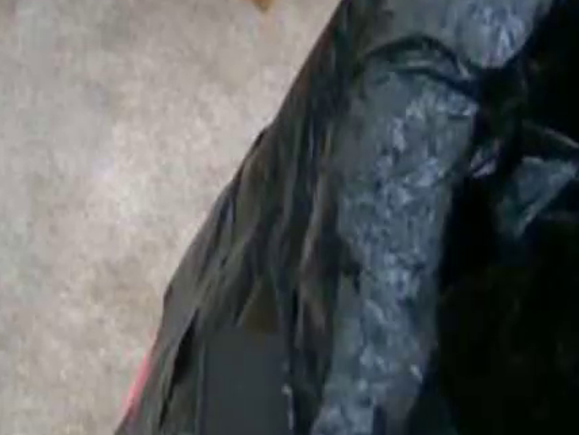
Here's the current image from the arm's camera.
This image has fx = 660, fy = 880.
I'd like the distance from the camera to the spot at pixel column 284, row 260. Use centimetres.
12.6
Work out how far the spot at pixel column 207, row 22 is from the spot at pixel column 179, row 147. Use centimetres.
21.6
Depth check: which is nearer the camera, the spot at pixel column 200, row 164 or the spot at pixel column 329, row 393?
spot at pixel column 329, row 393
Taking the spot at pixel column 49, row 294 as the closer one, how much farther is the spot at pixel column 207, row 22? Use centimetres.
34.8
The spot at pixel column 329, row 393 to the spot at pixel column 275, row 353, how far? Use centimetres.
1.6
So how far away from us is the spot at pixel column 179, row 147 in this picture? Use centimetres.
70.7
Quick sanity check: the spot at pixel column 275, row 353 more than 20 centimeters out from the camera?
no
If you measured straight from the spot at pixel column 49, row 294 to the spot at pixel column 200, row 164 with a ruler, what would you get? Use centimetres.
22.2
